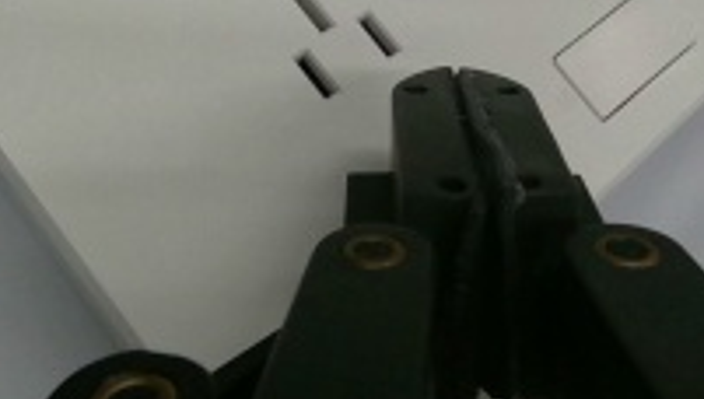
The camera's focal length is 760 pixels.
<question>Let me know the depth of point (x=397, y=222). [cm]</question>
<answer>Maybe 8.3 cm.</answer>
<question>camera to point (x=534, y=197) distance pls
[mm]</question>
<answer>79 mm from the camera.</answer>
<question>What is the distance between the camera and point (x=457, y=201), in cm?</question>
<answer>8.0 cm from the camera.</answer>
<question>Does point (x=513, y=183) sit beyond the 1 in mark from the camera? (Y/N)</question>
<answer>Y</answer>
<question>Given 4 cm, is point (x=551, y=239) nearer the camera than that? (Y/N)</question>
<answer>N</answer>
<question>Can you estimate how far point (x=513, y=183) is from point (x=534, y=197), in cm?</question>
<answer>Around 0.3 cm, point to point.</answer>
